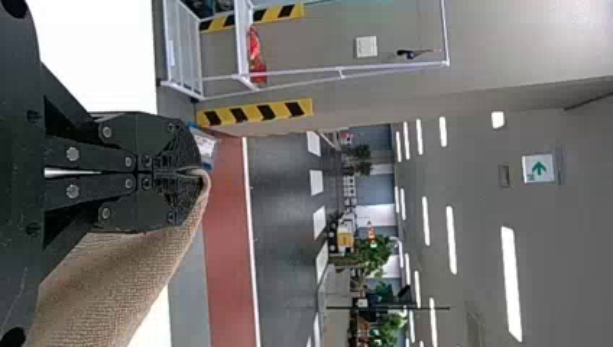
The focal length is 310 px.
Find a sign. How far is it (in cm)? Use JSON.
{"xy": [539, 165], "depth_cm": 255.6}
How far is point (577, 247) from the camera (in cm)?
242.0
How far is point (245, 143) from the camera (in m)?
3.064
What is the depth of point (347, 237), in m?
8.597
